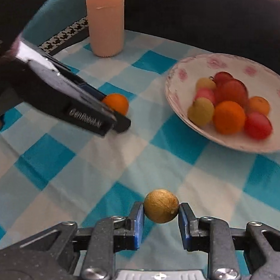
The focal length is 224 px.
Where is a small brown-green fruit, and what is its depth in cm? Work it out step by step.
Pixel: (161, 205)
Endpoints: (159, 189), (163, 223)
Span in the image = √((163 − 159)² + (223 − 189)²) = 34 px
Real span ≈ 2.1 cm
Depth = focal length × real span ÷ span in the image = 224 × 2.1 ÷ 34 = 13.8 cm
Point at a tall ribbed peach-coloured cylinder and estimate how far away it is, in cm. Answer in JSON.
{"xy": [105, 3], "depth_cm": 24.8}
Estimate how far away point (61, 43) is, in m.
0.327
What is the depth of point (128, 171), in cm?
21.3
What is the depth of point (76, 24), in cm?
32.8
